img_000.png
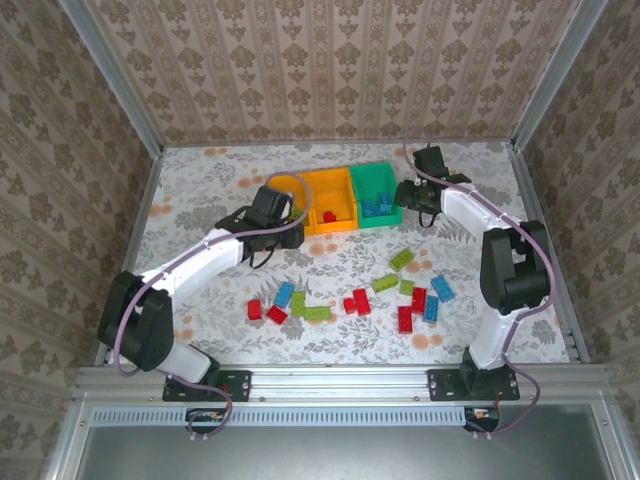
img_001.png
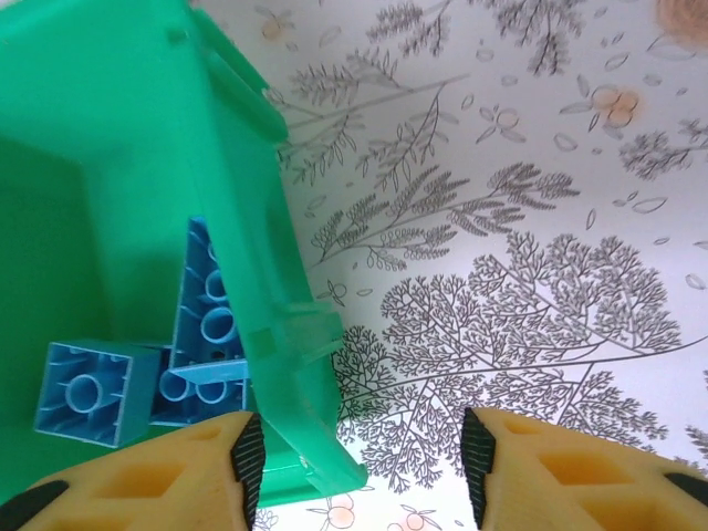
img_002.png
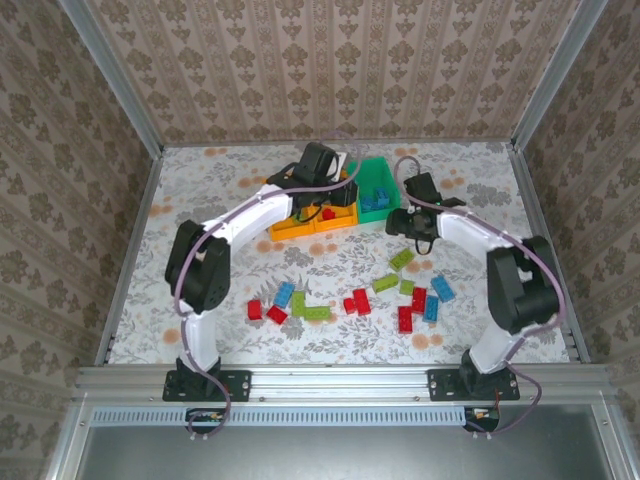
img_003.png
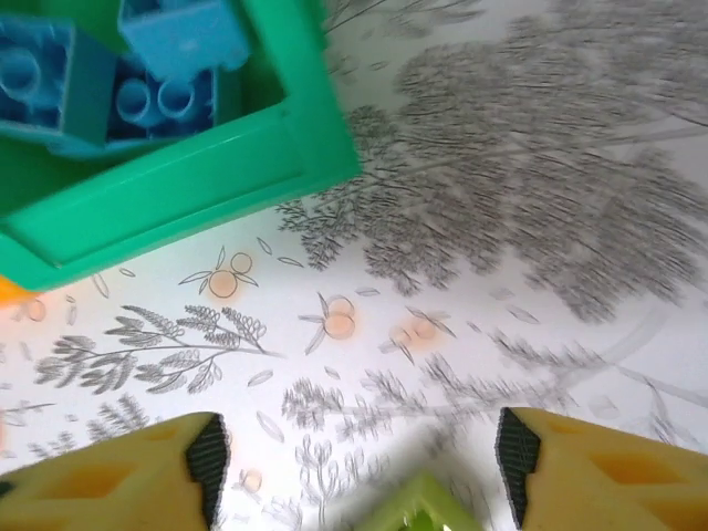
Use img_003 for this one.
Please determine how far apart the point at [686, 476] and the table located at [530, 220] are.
4 in

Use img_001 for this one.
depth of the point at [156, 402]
7 in

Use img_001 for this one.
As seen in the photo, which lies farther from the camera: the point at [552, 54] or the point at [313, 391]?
The point at [552, 54]

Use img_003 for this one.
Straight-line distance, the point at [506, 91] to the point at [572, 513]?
5 in

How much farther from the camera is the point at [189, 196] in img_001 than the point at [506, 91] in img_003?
2 in

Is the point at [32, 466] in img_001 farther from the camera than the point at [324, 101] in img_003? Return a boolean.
True

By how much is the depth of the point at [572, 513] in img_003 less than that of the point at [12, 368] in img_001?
3 in

